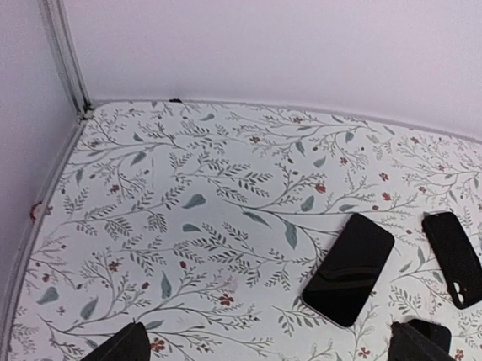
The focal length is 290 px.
Measured left/right from the fingertips, the slim dark phone at (x=338, y=290) sits 3.2in right.
The slim dark phone at (x=338, y=290) is at a depth of 12.2in.
